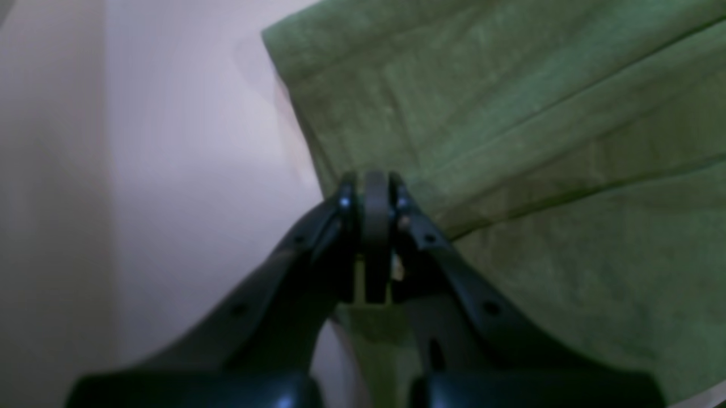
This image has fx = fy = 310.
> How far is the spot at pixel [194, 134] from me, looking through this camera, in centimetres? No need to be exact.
16 cm
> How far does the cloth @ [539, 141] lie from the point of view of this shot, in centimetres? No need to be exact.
14 cm
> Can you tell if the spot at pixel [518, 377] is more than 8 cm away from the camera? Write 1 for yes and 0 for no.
0
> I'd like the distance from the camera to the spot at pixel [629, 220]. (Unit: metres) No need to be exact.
0.14 m
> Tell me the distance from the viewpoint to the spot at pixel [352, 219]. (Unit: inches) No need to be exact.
4 in
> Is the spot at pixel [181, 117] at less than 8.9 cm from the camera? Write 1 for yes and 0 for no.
0
